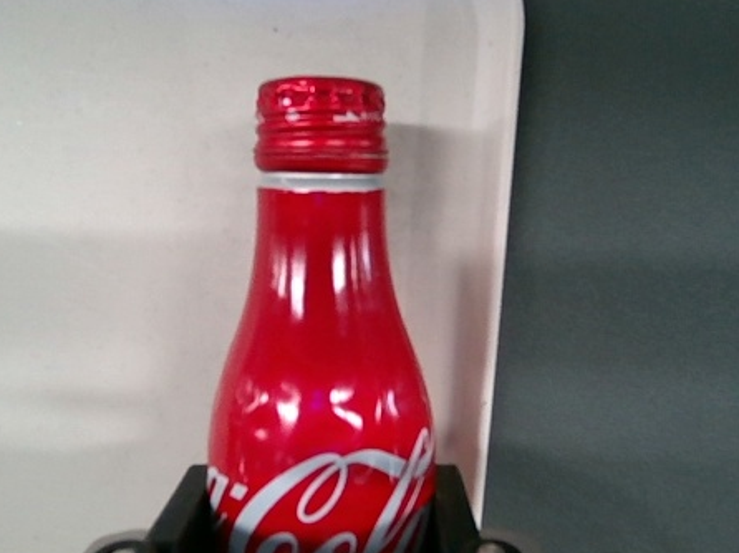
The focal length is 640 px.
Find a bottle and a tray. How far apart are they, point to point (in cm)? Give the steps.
Bottle: at (320, 442), depth ~ 11.7 cm
Tray: at (47, 52), depth ~ 17.4 cm
Difference across the image ~ 12.1 cm
Depth difference = 17.4 - 11.7 = 5.7 cm
Total distance = sqrt(difference across the image**2 + depth difference**2) = sqrt(12.1**2 + 5.7**2) = 13.4 cm
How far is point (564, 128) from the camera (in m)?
0.18
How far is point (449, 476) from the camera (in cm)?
14.0
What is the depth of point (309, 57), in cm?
17.5
